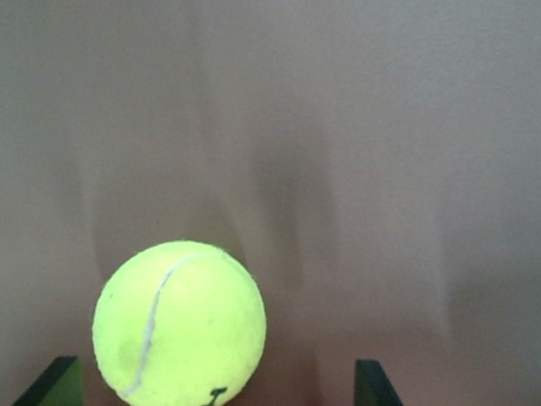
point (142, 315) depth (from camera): 153 mm
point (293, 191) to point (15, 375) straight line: 162 mm
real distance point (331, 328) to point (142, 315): 88 mm
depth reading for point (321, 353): 206 mm
